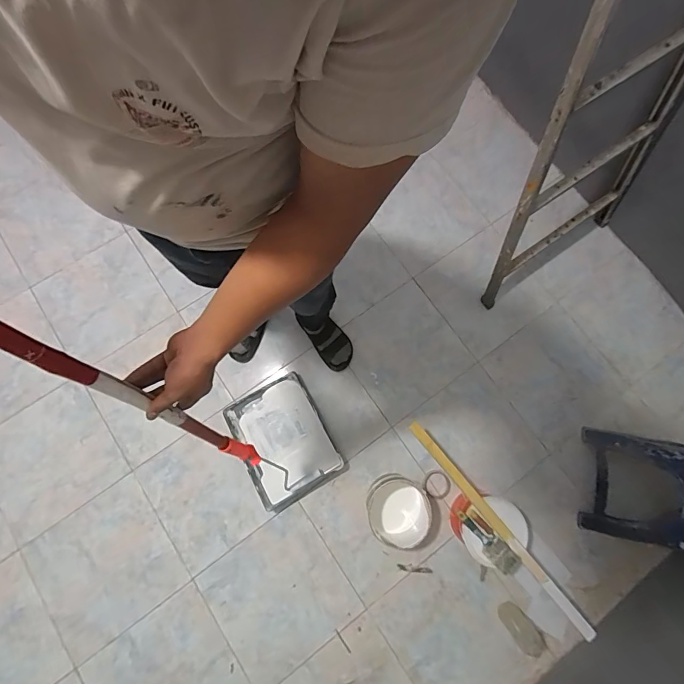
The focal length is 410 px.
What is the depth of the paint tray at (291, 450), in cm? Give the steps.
Edge pixels: (256, 388), (310, 493)
True size ≈ 39.3 cm
Apparent size = sqrt((310 - 256)^2 + (493 - 388)^2) = 118 px
Depth = focal length * true size / apparent size = 410 * 39.3 / 118 = 136.6 cm
